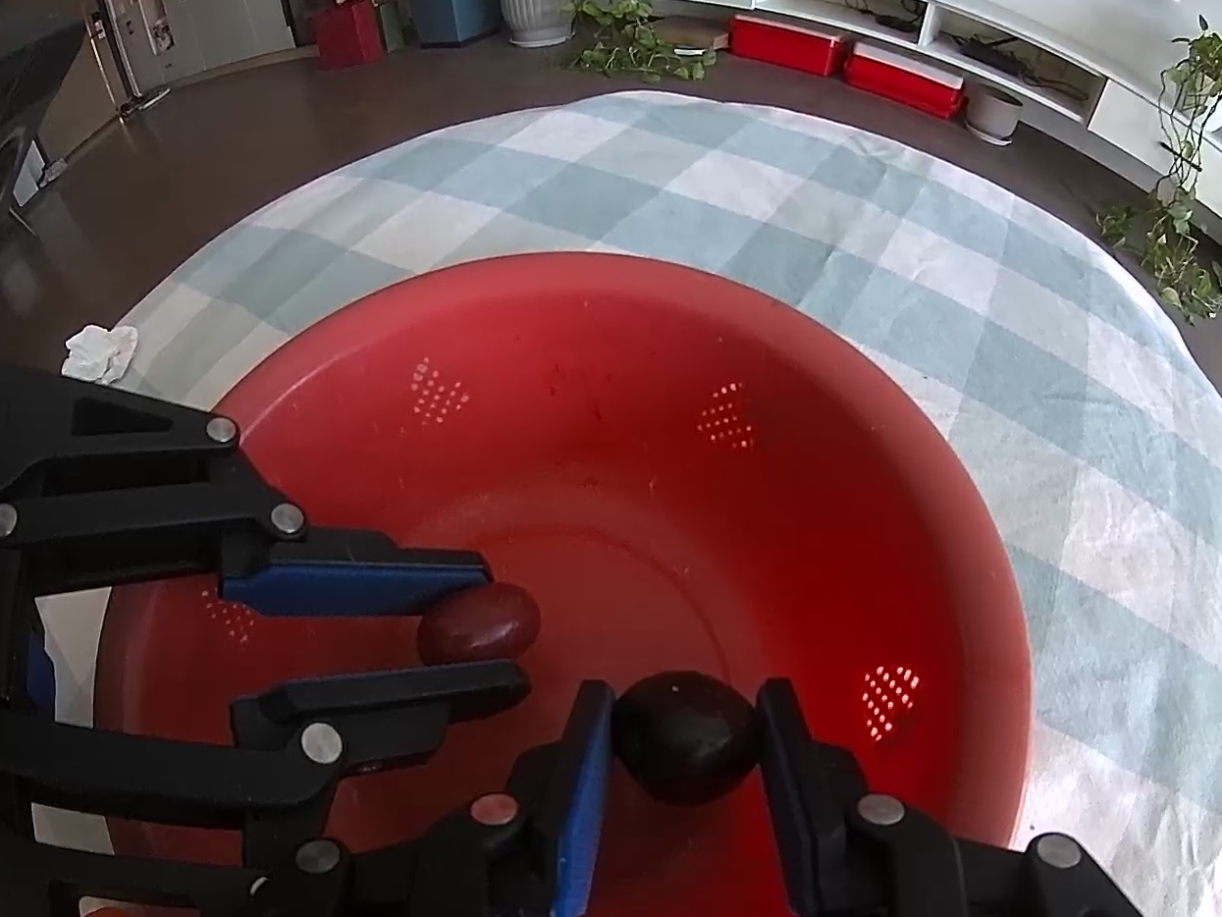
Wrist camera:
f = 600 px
| the dark purple fruit at [682, 729] width | 2.7 centimeters. |
